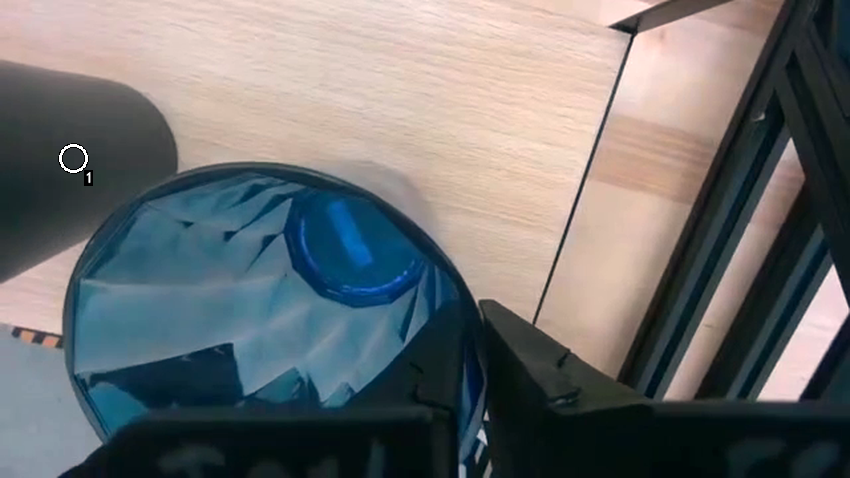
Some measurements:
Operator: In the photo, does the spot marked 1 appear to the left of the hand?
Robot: yes
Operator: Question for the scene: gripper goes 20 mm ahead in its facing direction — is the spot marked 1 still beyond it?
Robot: yes
